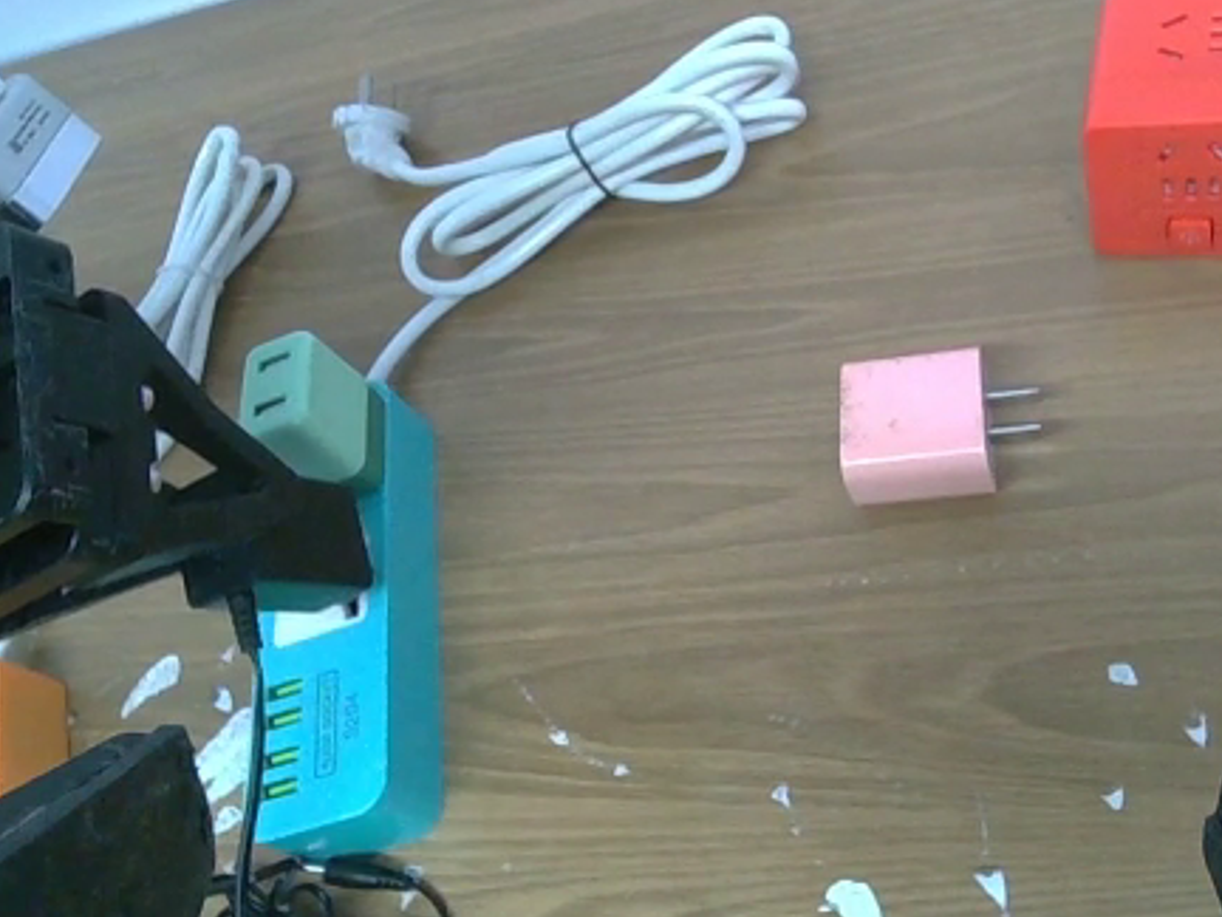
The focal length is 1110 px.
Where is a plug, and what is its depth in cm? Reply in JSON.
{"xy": [920, 428], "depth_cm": 31.6}
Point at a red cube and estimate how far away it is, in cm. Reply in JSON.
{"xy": [1203, 60], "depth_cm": 31.1}
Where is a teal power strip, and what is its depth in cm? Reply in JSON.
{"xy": [355, 765], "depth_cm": 31.7}
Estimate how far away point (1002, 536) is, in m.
0.320
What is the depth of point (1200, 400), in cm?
32.1
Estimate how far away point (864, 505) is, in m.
0.340
